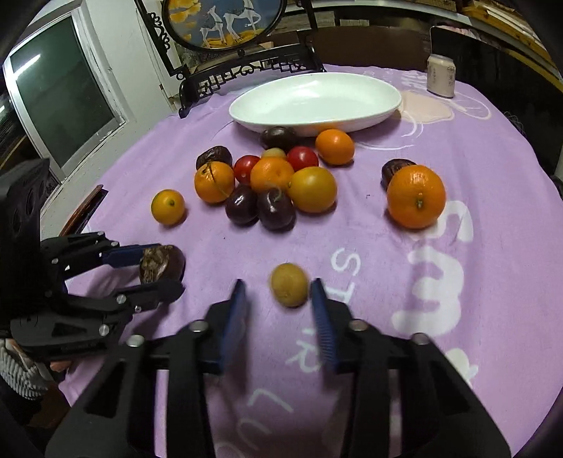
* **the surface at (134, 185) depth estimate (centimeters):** 29
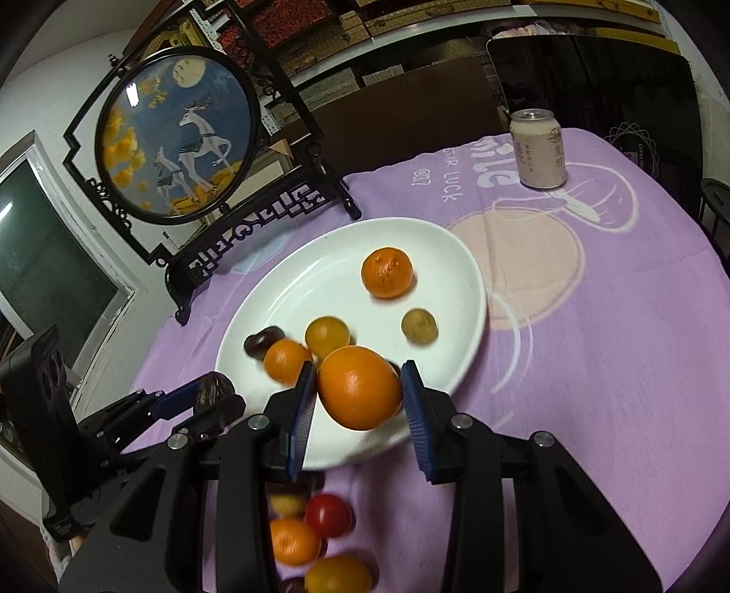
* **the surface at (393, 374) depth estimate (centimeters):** 12
